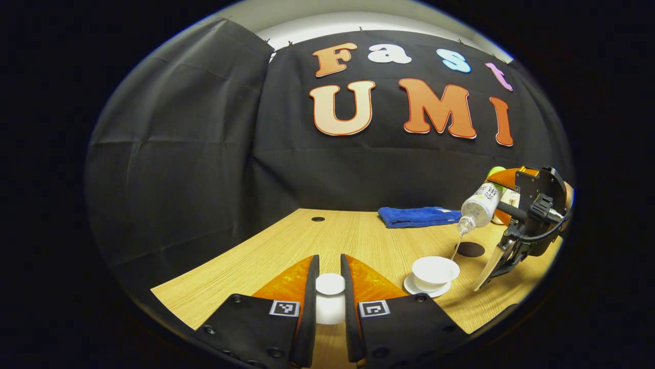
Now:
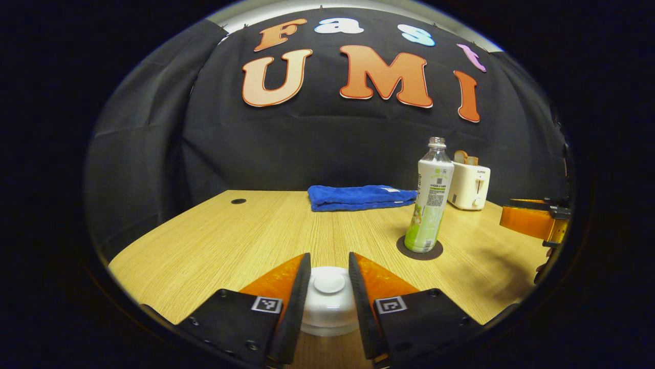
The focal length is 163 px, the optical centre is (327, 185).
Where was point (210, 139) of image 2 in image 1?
[283, 161]
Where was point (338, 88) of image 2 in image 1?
[402, 123]
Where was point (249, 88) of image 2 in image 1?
[320, 116]
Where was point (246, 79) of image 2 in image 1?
[316, 106]
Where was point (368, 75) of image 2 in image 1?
[425, 109]
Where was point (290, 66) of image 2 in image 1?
[358, 98]
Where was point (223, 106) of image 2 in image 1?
[296, 131]
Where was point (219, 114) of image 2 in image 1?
[291, 138]
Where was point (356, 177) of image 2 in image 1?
[417, 200]
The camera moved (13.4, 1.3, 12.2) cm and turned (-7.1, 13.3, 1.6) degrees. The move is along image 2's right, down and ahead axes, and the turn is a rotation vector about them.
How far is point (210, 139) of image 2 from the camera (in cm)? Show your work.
Match in image 1: (283, 161)
Lens distortion: too large to triangulate
Estimated depth ≈ 58.8 cm
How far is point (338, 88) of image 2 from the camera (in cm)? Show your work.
Match in image 1: (402, 123)
Lens distortion: too large to triangulate
Estimated depth ≈ 51.7 cm
